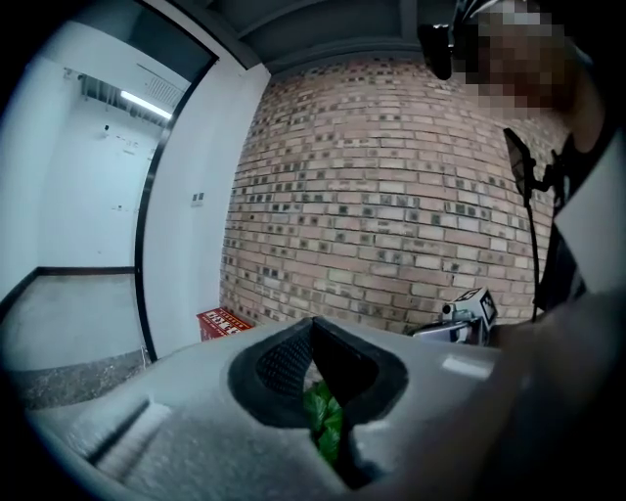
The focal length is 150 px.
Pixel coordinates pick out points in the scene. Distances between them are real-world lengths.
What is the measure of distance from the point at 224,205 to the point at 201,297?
673 millimetres

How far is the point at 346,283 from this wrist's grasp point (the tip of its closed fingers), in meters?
0.567

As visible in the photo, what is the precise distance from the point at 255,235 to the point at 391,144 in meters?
0.890

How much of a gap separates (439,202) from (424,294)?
402mm

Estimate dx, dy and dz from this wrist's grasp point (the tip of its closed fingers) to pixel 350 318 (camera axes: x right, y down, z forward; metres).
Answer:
(0.158, 0.288, 0.519)

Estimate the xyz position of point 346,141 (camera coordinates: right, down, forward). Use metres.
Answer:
(0.169, -0.546, 0.674)

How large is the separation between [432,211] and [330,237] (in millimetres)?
474

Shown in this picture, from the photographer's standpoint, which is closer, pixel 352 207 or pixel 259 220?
pixel 352 207

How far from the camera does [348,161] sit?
66.7cm

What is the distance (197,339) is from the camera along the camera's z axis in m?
0.881

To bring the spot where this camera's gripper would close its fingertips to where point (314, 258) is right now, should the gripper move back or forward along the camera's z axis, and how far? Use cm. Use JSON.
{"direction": "forward", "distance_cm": 59.8}

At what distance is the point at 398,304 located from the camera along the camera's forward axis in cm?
56.0

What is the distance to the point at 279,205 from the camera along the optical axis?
0.798 meters

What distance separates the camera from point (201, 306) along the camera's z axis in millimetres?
840

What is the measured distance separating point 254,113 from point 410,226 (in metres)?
1.459

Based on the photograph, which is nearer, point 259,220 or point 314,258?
point 314,258

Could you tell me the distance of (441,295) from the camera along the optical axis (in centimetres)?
49.4

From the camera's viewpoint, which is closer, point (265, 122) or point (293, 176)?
point (293, 176)

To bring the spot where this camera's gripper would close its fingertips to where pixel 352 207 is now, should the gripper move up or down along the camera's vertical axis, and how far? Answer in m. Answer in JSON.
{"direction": "up", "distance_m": 0.223}

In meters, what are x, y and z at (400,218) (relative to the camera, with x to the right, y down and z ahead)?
(0.368, -0.113, 0.576)

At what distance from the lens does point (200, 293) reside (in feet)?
2.794

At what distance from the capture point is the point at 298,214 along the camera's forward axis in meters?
0.750

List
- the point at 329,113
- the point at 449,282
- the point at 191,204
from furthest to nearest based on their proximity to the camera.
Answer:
the point at 191,204 → the point at 329,113 → the point at 449,282

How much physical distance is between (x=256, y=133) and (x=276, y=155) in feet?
1.172

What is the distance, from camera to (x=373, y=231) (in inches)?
24.27

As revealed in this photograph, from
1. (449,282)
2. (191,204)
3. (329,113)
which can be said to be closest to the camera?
(449,282)

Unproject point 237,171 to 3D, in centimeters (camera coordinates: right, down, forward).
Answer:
(-57.7, -54.6, 96.0)
